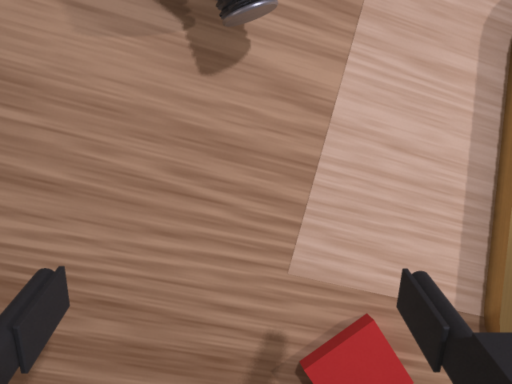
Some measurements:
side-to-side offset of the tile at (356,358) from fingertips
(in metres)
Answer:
Probably 0.062 metres right.
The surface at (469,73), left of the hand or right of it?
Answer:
For the surface at (469,73), it's right.
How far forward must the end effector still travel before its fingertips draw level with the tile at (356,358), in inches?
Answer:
2.5 inches or so.
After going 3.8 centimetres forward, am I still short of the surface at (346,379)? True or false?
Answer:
true
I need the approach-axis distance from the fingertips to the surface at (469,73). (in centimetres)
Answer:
About 11.3 centimetres, forward only.
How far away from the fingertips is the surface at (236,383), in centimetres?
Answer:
Close to 11.6 centimetres.
